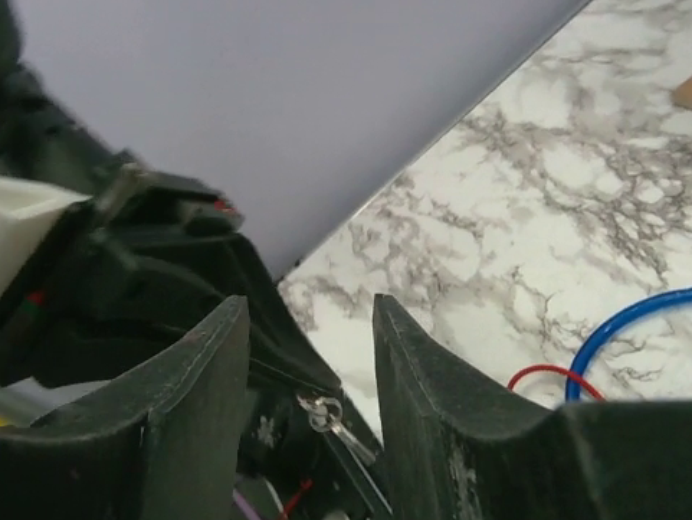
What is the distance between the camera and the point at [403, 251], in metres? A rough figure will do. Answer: 0.69 m.
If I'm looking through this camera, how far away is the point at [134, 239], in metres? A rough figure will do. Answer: 0.17 m.
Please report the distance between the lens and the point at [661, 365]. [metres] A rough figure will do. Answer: 0.46 m.
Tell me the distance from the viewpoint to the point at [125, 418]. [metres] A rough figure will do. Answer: 0.07 m.
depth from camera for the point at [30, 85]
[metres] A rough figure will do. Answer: 0.21 m.
